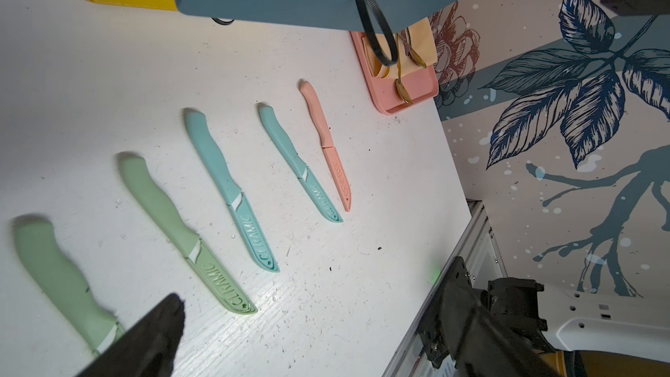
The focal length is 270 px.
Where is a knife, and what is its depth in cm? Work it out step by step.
Location: (280, 137)
Edge pixels: (261, 106), (334, 222)
Apparent span = √((334 - 261)² + (222 - 106)²) = 137 px
True span ≈ 16.3 cm
Distance from the camera = focal length · true span / apparent span = 270 · 16.3 / 137 = 32.1 cm
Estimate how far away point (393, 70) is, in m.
0.516
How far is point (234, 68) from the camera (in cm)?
29.8
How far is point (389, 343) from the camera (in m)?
0.379
